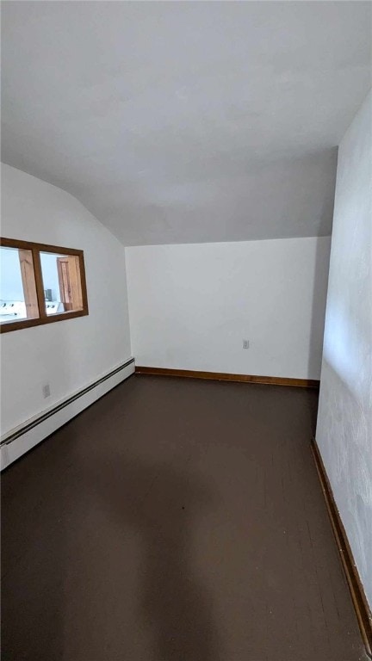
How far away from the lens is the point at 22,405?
7.34ft

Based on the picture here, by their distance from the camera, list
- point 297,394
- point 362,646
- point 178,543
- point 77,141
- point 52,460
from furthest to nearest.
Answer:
point 297,394
point 52,460
point 77,141
point 178,543
point 362,646

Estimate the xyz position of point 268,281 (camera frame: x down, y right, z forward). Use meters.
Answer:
(-0.56, 0.95, 3.34)

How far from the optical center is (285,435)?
8.07 feet

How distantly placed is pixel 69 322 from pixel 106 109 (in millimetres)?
1772

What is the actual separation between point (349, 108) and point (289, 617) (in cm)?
233

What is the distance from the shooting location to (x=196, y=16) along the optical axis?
3.40 ft

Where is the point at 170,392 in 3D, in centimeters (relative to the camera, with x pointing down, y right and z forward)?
(73, -19, 337)

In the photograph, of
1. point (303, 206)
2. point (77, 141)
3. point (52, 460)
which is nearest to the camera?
point (77, 141)

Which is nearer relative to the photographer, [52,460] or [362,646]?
[362,646]

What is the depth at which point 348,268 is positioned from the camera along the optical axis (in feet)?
4.93

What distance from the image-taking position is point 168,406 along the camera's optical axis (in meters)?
3.03

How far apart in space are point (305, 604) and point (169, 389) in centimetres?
241

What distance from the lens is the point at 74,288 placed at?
2930 mm

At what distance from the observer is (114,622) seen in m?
1.16

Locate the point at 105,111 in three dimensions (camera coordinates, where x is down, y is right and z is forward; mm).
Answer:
(-1171, -430, 1544)

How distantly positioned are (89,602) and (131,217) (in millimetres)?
2951

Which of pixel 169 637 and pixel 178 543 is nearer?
pixel 169 637

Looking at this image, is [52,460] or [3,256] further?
[3,256]

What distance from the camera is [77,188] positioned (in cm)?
253

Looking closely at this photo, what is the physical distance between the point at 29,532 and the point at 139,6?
2399mm

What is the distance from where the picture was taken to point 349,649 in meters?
1.06

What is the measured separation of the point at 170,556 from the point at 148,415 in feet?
4.93
